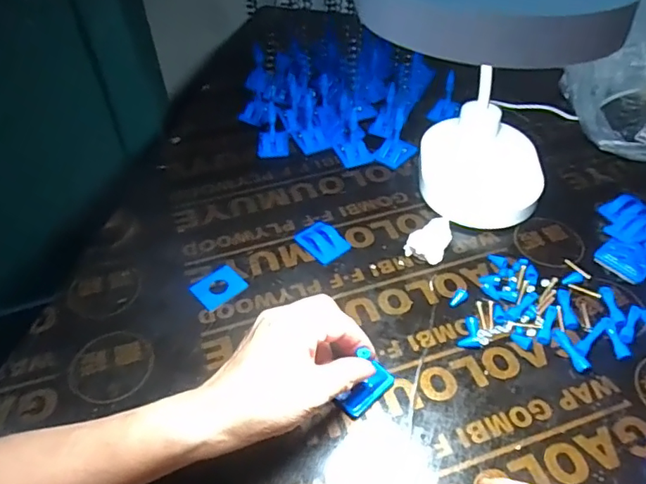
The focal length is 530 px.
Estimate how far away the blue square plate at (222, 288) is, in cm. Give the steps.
Opposite edges: (198, 301), (239, 274)
Physical size ≈ 4.3 cm
Size in pixels = √((239 - 198)² + (301 - 274)²) = 49 px
Distance = focal length · physical size / size in pixels = 530 · 4.3 / 49 = 46.5 cm
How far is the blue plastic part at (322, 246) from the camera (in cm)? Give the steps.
Opposite edges: (307, 227), (338, 258)
Physical size ≈ 4.1 cm
Size in pixels = √((338 - 307)² + (258 - 227)²) = 44 px
Distance = focal length · physical size / size in pixels = 530 · 4.1 / 44 = 49.4 cm
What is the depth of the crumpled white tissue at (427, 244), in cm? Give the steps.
Opposite edges: (440, 217), (421, 260)
Physical size ≈ 4.3 cm
Size in pixels = √((440 - 421)² + (260 - 217)²) = 47 px
Distance = focal length · physical size / size in pixels = 530 · 4.3 / 47 = 48.5 cm
